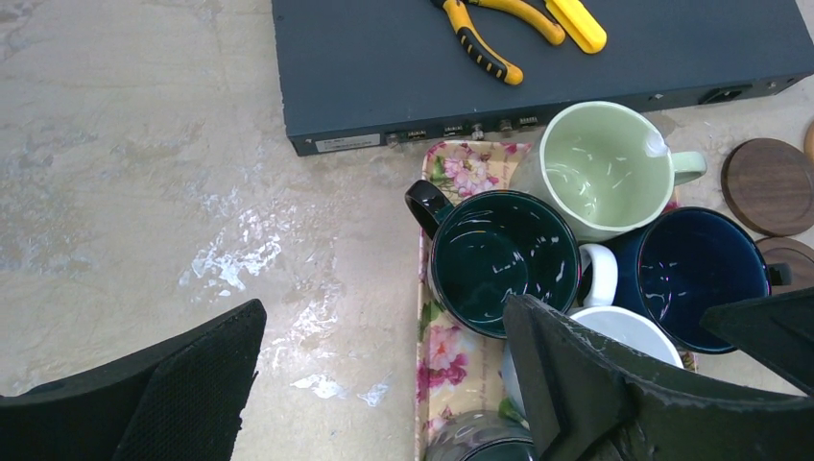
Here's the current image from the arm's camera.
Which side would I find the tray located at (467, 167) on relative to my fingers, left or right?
right
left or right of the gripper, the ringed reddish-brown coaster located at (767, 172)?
right
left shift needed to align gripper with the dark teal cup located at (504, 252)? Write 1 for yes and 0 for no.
0
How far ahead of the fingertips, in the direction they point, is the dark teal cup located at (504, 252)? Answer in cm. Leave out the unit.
12.1
